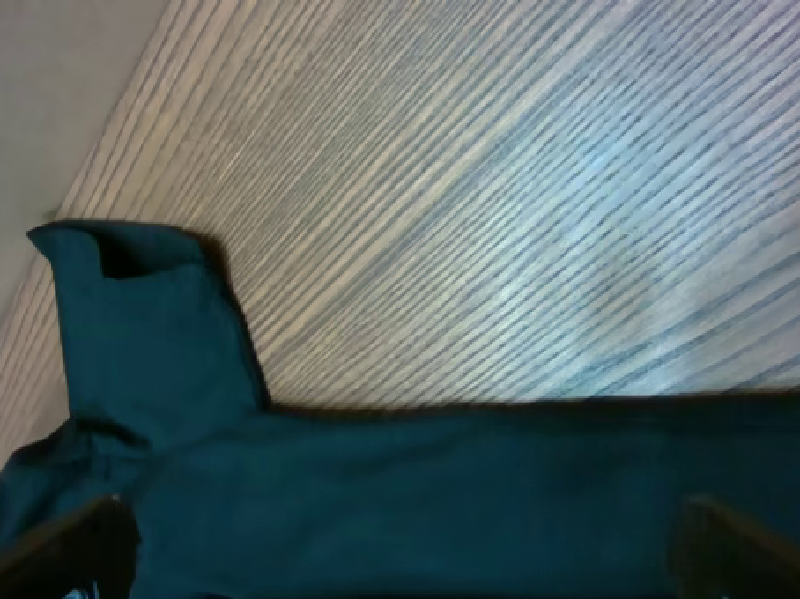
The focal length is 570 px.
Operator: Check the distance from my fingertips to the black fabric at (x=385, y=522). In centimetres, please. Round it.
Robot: 18 cm
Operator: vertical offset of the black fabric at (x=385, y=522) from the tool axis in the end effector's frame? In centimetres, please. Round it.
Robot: 12 cm down
